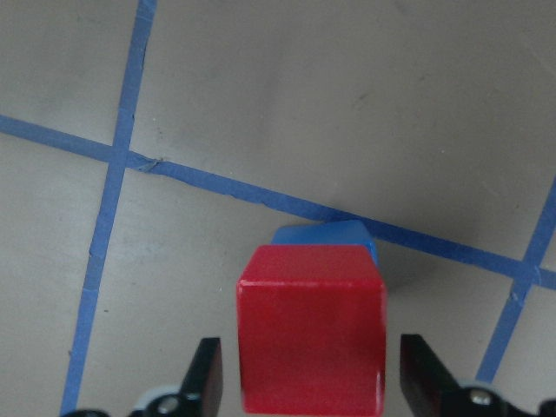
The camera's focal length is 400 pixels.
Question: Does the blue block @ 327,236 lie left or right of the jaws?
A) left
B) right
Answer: B

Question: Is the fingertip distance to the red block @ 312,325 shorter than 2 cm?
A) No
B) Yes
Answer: A

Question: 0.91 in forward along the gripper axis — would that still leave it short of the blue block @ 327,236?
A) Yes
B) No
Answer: A

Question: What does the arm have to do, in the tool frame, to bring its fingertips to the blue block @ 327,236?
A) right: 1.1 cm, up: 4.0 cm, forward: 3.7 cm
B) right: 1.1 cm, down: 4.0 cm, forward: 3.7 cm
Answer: A

